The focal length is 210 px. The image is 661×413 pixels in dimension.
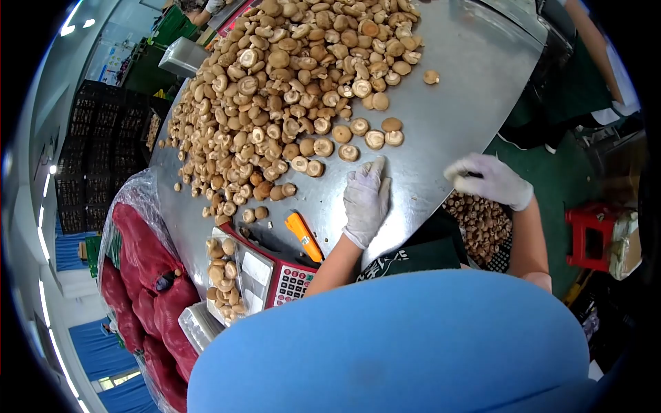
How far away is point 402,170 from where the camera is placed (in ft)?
1.365

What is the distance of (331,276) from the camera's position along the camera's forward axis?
38.4cm

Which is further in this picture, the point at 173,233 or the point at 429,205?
the point at 173,233

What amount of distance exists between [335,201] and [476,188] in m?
0.301

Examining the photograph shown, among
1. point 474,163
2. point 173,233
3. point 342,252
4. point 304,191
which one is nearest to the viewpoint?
point 474,163

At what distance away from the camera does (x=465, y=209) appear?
37.05 inches

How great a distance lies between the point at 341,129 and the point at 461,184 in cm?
27.2

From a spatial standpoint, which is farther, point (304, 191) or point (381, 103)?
point (304, 191)

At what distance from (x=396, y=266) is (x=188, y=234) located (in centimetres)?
78.5

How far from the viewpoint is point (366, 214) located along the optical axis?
0.367m

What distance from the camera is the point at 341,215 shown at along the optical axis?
47.8cm

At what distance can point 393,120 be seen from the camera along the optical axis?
15.68 inches

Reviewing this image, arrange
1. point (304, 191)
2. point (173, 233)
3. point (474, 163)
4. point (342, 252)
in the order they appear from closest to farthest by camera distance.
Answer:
1. point (474, 163)
2. point (342, 252)
3. point (304, 191)
4. point (173, 233)

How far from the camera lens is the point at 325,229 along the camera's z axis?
49.2 cm

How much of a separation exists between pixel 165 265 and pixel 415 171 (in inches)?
42.70

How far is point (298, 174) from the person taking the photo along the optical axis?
51.2 cm

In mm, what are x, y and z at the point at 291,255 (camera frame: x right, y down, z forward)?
(-102, 116, 522)

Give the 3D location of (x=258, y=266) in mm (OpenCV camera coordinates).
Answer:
(-158, 124, 431)

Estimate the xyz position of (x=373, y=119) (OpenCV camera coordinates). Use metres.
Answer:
(0.094, -0.204, 0.444)

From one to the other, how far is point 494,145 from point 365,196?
3.449 ft

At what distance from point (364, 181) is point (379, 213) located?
0.064 meters

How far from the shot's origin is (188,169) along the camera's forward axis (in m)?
0.673
